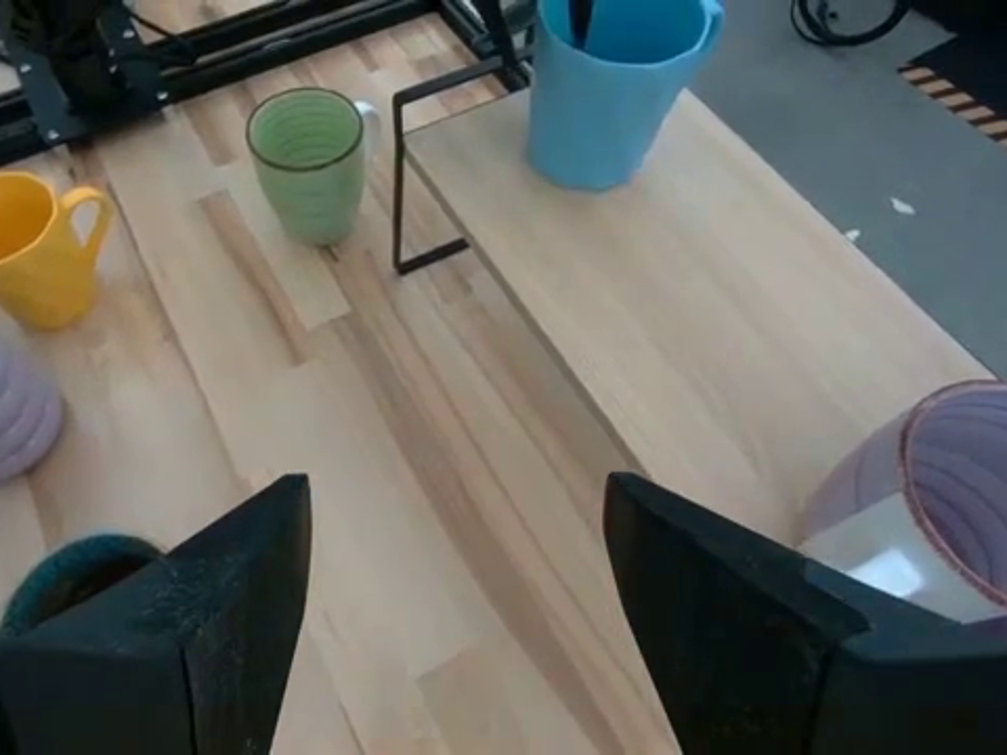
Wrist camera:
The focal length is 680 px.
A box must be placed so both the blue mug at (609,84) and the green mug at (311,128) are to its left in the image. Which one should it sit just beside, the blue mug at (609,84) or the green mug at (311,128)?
the blue mug
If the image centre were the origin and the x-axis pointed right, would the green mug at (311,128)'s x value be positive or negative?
negative
